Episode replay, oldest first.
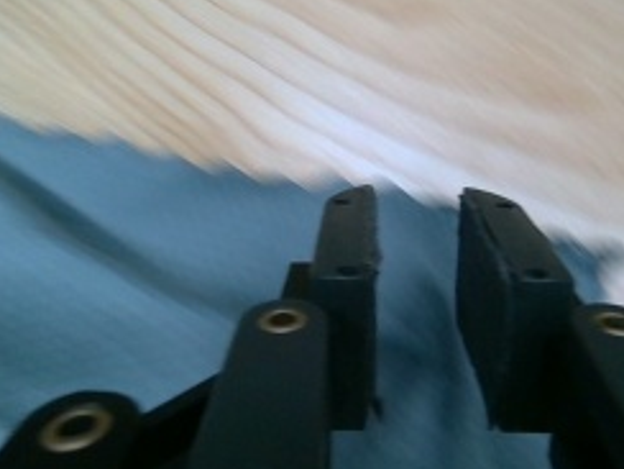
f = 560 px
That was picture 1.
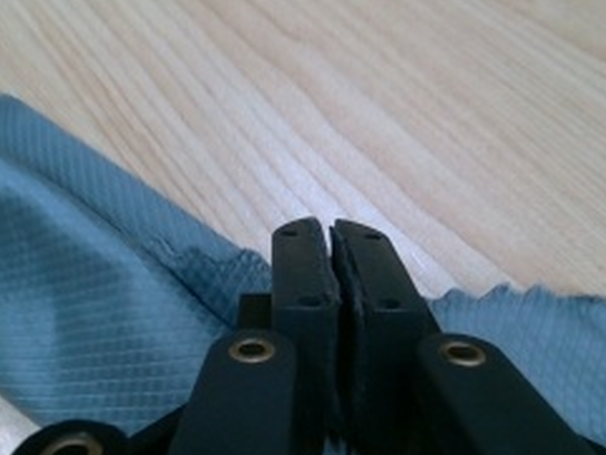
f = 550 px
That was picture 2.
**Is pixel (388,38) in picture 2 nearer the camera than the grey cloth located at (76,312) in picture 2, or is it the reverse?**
The grey cloth located at (76,312) in picture 2, by the look of it.

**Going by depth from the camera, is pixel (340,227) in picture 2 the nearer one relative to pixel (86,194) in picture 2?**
yes

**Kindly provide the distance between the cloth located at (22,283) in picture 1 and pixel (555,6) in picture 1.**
Approximately 158 mm.

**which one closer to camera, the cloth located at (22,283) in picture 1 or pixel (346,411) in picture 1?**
Pixel (346,411) in picture 1 is nearer the lens.

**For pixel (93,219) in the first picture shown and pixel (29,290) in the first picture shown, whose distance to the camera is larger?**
It's pixel (93,219) in the first picture shown.

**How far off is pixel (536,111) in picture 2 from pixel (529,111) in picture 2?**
The distance is about 3 mm.

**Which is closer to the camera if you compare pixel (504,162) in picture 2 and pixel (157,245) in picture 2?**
The nearer one is pixel (157,245) in picture 2.

